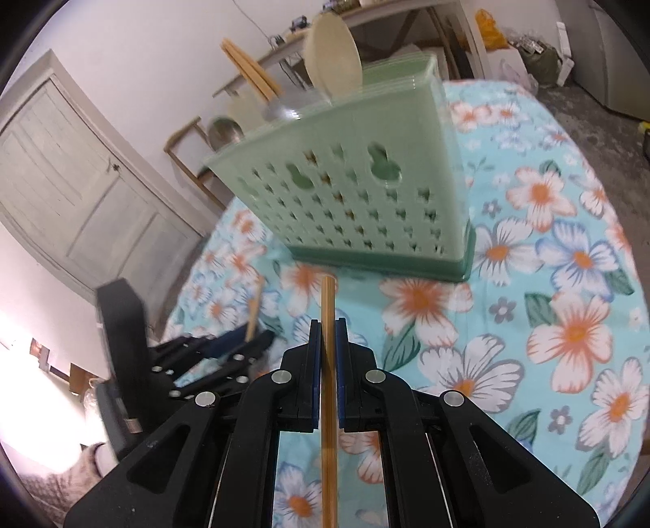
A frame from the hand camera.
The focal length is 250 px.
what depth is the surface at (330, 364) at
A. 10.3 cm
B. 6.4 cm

A

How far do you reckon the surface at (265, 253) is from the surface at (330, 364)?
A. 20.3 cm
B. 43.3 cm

A

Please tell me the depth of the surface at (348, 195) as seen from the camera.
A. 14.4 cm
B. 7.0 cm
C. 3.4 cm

A

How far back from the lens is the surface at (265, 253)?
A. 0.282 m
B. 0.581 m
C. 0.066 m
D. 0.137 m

A

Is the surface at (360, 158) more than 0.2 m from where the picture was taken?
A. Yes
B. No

B

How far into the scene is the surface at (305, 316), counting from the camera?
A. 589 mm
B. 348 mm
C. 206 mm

C

